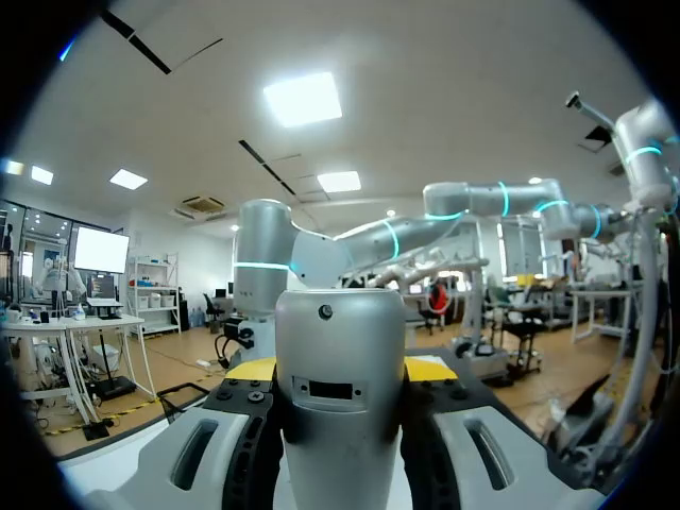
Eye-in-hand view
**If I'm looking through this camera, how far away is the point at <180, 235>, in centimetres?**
426.2 cm

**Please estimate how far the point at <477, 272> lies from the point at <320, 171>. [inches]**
96.4 in

